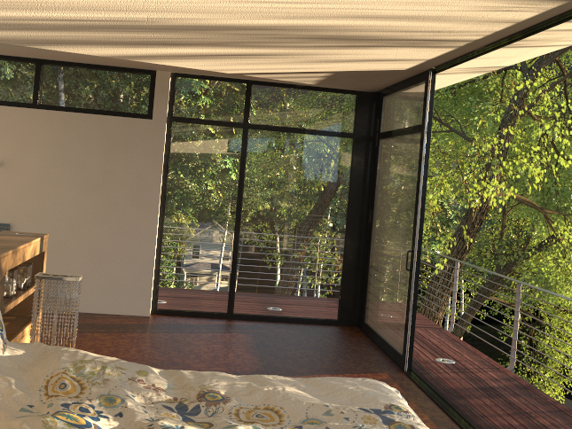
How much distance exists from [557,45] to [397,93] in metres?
2.07

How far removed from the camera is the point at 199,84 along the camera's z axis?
802 cm

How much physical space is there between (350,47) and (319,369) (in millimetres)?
2772

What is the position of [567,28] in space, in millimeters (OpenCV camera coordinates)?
(1691, -1116, 4627)

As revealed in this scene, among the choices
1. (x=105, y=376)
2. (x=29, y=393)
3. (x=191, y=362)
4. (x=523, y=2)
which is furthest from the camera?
(x=191, y=362)

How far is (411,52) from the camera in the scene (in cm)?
521

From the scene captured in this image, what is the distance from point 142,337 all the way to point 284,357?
51.3 inches

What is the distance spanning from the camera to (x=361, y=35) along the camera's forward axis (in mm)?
4296

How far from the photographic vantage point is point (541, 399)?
5.93 m

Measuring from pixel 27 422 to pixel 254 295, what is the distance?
5702 mm

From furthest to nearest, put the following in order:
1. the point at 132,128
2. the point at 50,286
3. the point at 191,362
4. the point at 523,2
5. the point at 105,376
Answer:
the point at 132,128
the point at 191,362
the point at 50,286
the point at 523,2
the point at 105,376

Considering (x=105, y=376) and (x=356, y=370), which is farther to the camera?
(x=356, y=370)

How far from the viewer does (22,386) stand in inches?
118

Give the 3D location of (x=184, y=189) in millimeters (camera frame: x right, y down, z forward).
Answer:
(-1036, -262, 8062)

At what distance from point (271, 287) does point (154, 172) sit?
1.70 metres

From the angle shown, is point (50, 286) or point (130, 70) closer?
point (50, 286)

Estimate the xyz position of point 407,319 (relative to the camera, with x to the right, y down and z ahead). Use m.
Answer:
(1.00, 0.86, 6.48)

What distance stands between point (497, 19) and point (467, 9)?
0.42 metres

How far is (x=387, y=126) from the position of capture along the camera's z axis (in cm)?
765

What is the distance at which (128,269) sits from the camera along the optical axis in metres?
7.93

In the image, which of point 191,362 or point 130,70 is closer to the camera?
point 191,362

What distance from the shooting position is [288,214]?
8195mm

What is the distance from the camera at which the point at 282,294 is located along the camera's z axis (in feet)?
27.0
